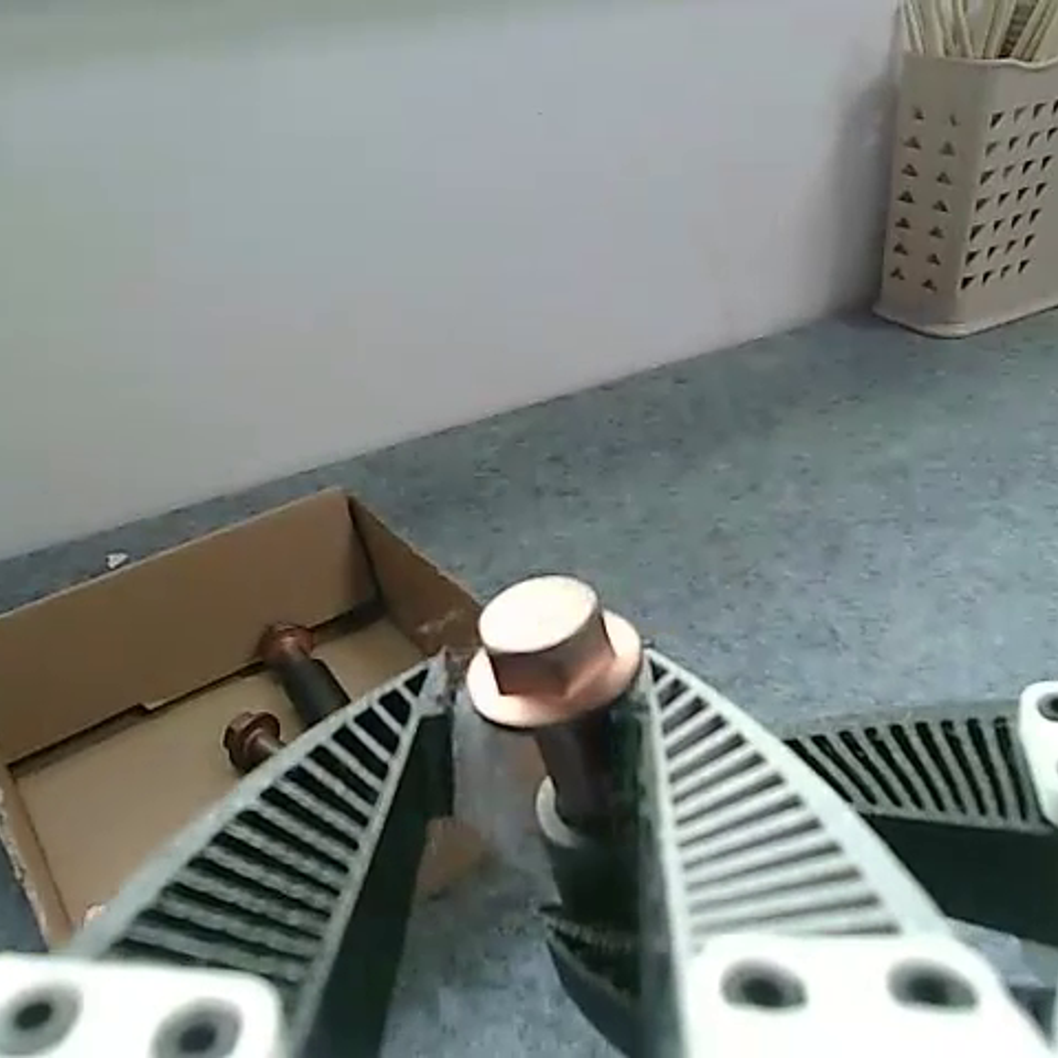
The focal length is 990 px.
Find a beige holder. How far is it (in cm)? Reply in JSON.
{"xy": [1006, 188], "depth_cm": 57.9}
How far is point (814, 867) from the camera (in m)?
0.08
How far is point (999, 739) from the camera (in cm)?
13.3
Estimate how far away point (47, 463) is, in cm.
46.5
